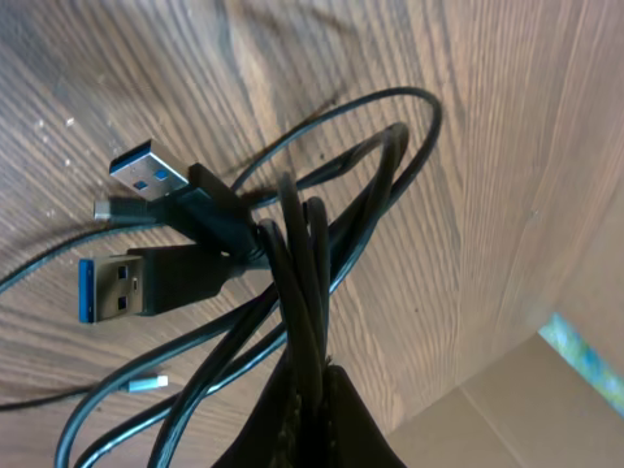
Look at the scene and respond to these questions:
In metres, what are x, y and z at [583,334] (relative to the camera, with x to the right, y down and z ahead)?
(0.544, 0.202, 0.832)

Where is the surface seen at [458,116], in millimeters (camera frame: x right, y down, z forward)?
(100, -81, 288)

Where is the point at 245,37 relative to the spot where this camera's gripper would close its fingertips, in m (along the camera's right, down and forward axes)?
(-0.030, -0.119, 0.088)

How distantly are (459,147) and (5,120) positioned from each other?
27.4 cm

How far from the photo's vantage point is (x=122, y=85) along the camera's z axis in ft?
0.568

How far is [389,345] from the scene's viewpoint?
52.6 centimetres

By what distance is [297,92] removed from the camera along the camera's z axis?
0.705 ft

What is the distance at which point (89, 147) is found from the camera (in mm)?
184

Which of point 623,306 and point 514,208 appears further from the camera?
point 623,306

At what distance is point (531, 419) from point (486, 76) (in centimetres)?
81.2

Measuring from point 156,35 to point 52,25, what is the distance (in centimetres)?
3.5

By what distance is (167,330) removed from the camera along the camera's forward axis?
0.972 feet

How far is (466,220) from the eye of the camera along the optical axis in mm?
397

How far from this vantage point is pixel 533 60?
0.935ft

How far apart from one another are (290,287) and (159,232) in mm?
164

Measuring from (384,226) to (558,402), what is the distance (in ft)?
2.499

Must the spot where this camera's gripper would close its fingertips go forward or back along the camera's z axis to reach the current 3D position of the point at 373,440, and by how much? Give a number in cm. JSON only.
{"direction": "back", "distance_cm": 3.4}

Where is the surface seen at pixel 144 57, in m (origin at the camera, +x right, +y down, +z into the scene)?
(-0.067, -0.071, 0.170)

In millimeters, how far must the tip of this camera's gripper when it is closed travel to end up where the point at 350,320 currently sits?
335

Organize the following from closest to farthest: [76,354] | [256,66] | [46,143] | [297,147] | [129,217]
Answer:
[46,143], [256,66], [129,217], [297,147], [76,354]

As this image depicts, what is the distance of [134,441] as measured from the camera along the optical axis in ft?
1.242

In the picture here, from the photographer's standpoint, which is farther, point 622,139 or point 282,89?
point 622,139

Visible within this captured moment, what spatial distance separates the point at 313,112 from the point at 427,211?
16.3 centimetres

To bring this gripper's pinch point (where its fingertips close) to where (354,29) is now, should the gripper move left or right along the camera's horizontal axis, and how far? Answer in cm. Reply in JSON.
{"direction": "right", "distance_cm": 2.0}

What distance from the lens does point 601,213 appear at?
1.895 ft

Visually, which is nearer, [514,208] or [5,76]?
[5,76]

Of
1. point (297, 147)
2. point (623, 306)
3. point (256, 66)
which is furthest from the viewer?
point (623, 306)
